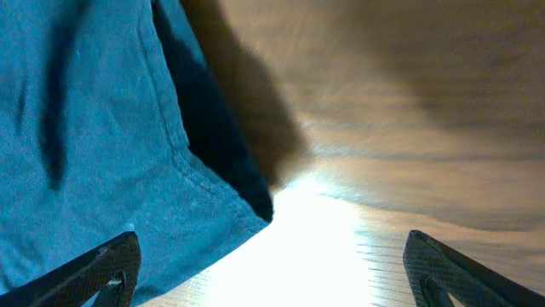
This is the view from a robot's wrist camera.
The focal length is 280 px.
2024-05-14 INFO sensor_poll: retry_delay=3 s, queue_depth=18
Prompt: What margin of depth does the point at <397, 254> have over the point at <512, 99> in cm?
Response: 2.8 cm

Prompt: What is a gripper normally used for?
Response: It is used for grasping and holding objects.

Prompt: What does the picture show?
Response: A piece of blue fabric lies on a brown wood-grain surface, with dark gripper tips at the bottom edge and a bright patch of glare.

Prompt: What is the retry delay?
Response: 3 s

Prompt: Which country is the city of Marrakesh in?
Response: Marrakesh is in Morocco.

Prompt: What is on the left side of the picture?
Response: It is a piece of blue fabric with a stitched hem.

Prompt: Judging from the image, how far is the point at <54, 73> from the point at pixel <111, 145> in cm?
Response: 7.8 cm

